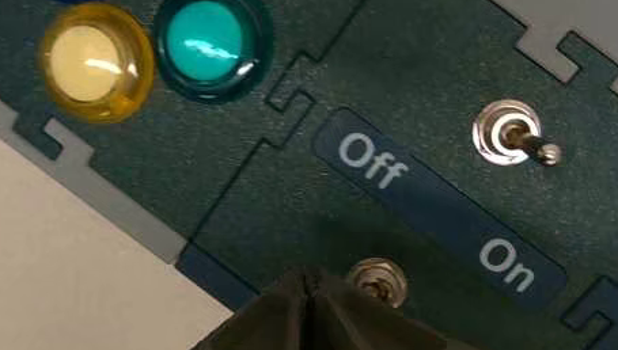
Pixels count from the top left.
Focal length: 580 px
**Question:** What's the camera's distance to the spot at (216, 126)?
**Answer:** 16.1 centimeters.

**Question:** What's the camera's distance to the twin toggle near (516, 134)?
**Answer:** 15.0 centimeters.

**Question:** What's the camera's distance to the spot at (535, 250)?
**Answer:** 15.9 centimeters.

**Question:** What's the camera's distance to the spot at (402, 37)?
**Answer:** 15.3 centimeters.

